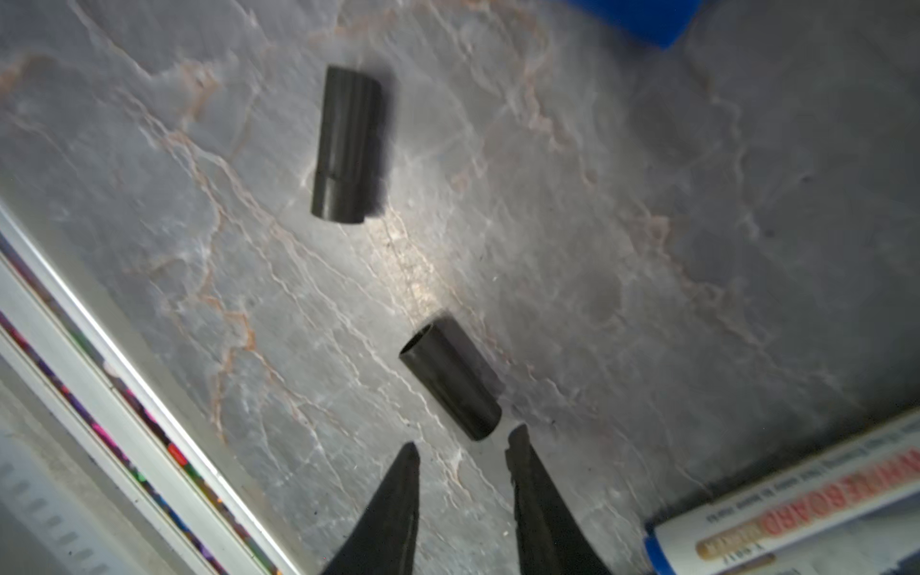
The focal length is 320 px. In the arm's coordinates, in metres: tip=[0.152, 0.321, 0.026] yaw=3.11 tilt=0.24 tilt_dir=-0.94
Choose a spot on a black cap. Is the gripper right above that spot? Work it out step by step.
Black cap: at (451, 381)
Spot straight below the gripper: (466, 438)
Gap right in the picture ≈ -0.005 m
Gap up in the picture ≈ 0.019 m
Picture right, in the arm's axes = (cos(yaw), sin(yaw)) = (cos(3.11), sin(3.11)) = (-1.000, 0.032)
Picture up, in the arm's axes = (-sin(yaw), cos(yaw)) = (-0.032, -1.000)
Move = gap right × picture right + gap up × picture up = -0.005 × (-1.000, 0.032) + 0.019 × (-0.032, -1.000) = (0.004, -0.019) m
Target = tip + move = (0.152, 0.321) + (0.004, -0.019) = (0.156, 0.302) m
Length of the move = √(0.004² + (-0.019)²) = 0.019 m
Lined up (within 0.02 m)? 0.019 < 0.02, so yes
